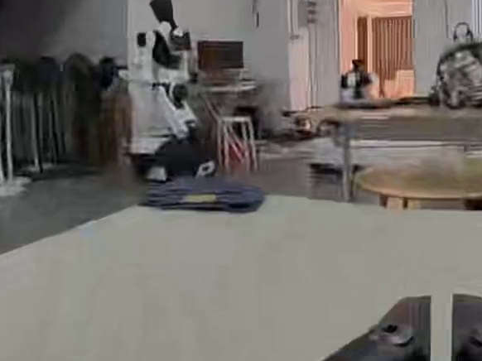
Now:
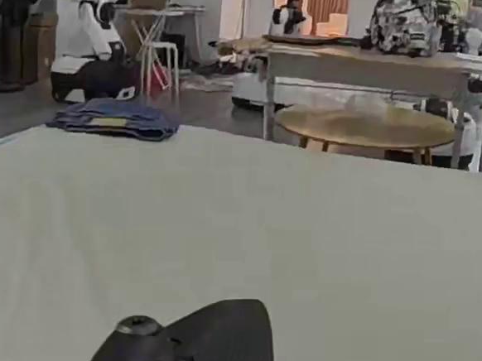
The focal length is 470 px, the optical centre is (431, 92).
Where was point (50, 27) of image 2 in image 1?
[125, 110]
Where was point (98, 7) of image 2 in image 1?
[171, 89]
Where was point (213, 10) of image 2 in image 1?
[282, 81]
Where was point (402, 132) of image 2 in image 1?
[478, 180]
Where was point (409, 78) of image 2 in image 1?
[479, 129]
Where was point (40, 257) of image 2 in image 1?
[153, 322]
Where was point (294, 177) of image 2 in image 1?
[379, 235]
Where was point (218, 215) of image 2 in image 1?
[312, 275]
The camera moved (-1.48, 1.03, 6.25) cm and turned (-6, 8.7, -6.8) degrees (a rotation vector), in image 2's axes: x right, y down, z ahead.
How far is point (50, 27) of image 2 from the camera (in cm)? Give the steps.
In image 1: (125, 110)
Lens distortion: too large to triangulate
Depth by eye ≈ 365.1 cm
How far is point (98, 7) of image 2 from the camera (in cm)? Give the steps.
In image 1: (171, 89)
Lens distortion: too large to triangulate
Depth by eye ≈ 307.6 cm
